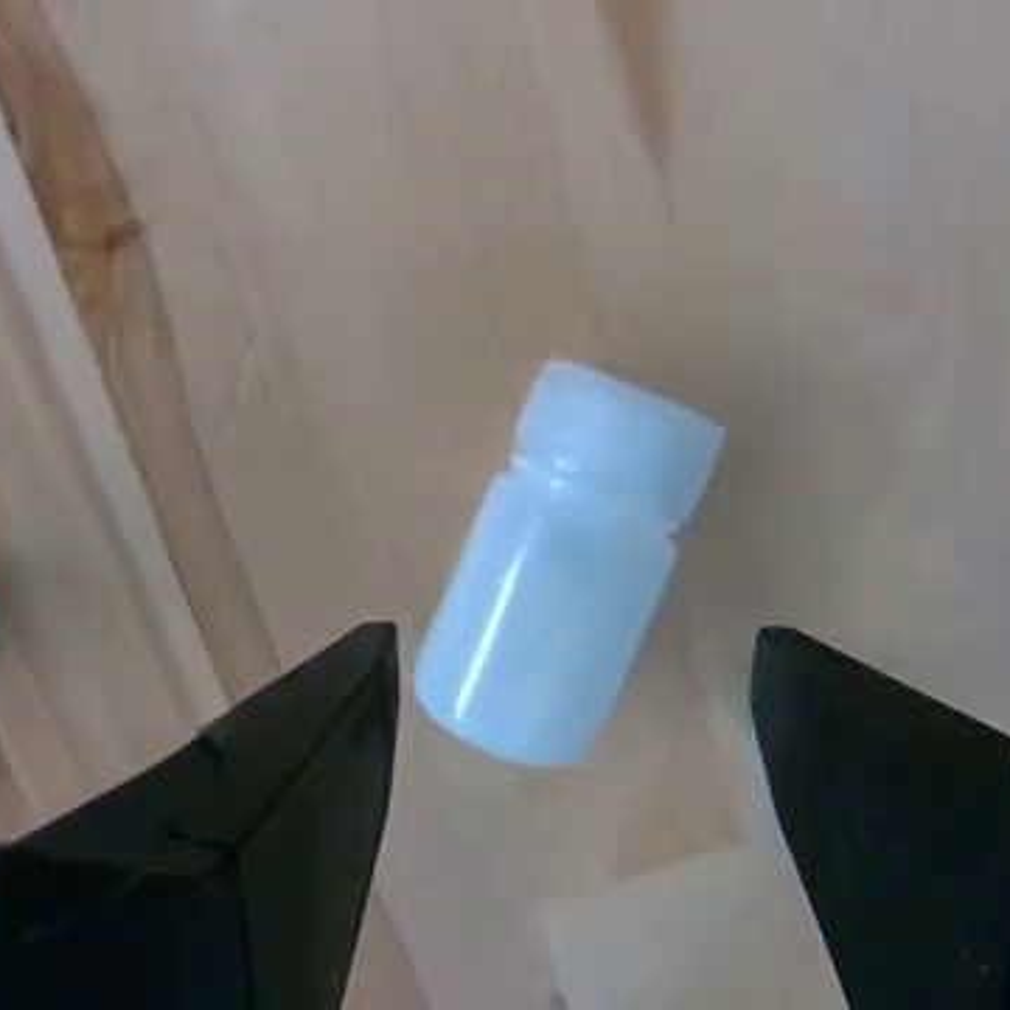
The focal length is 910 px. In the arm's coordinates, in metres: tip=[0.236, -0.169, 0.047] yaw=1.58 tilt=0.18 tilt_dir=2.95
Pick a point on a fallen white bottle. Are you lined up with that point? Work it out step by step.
Fallen white bottle: at (556, 601)
Spot straight below the gripper: (566, 593)
Error right in the image: about -0.002 m
Error up in the image: about -0.001 m
Image right, in the arm's axes = (cos(yaw), sin(yaw)) = (cos(1.58), sin(1.58)) = (-0.009, 1.000)
Image up, in the arm's axes = (-sin(yaw), cos(yaw)) = (-1.000, -0.009)
Move = error right * image right + error up * image up = -0.002 * (-0.009, 1.000) + (-0.001) * (-1.000, -0.009) = (0.001, -0.002) m
Target = tip + move = (0.236, -0.169) + (0.001, -0.002) = (0.237, -0.171) m
Distance to move = sqrt(0.001^2 + (-0.002)^2) = 0.002 m
Lined up (within 0.02 m)? 0.002 < 0.02, so yes
